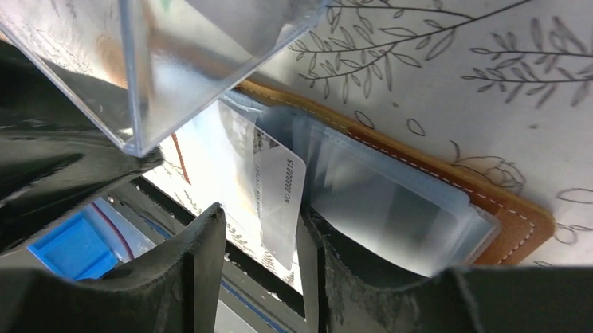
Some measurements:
Input: What's the spacing between the jaw tips and the card holder at (528, 222)? Answer in a sentence.
Output: The gap between the jaw tips and the card holder at (528, 222) is about 9.3 centimetres.
